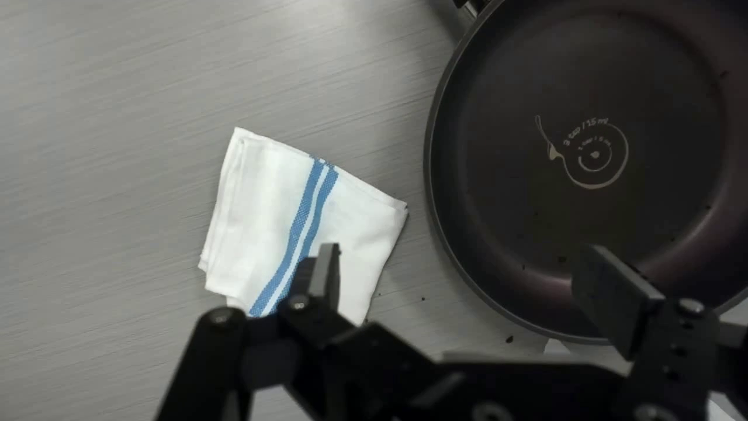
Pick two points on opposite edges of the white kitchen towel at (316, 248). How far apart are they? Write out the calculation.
Actual size ≈ 16.3 cm
Opposite edges: (214, 208), (379, 274)
Apparent size = sqrt((379 - 214)^2 + (274 - 208)^2) = 178 px
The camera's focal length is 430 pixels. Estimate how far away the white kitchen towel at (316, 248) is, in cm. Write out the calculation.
Depth = focal length * actual size / apparent size = 430 * 16.3 / 178 = 39.4 cm
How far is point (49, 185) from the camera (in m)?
0.395
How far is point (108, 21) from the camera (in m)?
0.362
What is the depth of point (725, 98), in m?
0.356
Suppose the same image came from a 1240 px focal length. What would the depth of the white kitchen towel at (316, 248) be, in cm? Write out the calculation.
Depth = focal length * actual size / apparent size = 1240 * 16.3 / 178 = 113.6 cm
